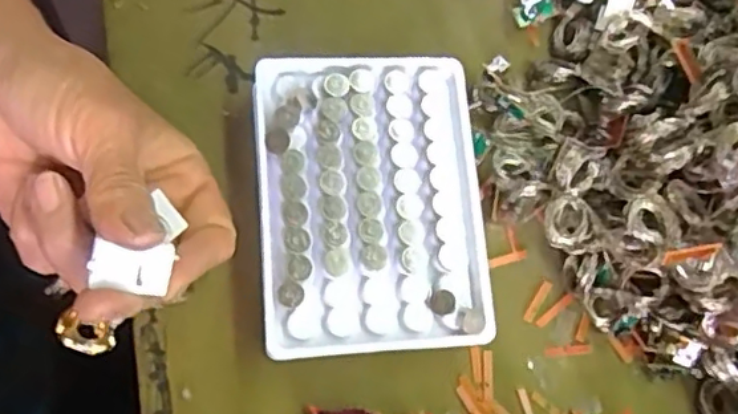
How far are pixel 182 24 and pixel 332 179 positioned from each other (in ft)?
0.377

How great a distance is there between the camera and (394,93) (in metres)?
0.332

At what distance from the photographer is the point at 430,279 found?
314 mm

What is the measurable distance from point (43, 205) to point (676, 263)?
0.241m

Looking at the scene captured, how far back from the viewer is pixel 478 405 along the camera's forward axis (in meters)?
0.326

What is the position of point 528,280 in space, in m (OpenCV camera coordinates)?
(0.075, 0.034, 0.347)

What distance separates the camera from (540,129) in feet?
1.179

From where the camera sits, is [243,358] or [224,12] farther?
[224,12]

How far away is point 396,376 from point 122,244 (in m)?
0.136

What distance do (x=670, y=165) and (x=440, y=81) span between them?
0.105m

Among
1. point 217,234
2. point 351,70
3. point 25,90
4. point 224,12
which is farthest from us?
point 224,12

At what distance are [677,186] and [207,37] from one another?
22.4 cm

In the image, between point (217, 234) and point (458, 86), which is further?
point (458, 86)

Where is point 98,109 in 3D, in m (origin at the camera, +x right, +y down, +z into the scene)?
(-0.097, -0.035, 0.268)

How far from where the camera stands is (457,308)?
309 mm

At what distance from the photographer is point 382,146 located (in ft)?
1.070

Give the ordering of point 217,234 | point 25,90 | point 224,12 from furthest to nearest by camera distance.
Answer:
point 224,12
point 217,234
point 25,90

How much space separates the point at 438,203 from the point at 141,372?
0.473 ft

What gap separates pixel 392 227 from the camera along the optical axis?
0.317 metres

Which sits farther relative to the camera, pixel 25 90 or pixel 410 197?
pixel 410 197

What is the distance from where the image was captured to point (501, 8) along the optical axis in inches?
15.14

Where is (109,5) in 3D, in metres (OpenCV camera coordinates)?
(-0.125, -0.097, 0.358)

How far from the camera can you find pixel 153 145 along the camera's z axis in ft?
0.967
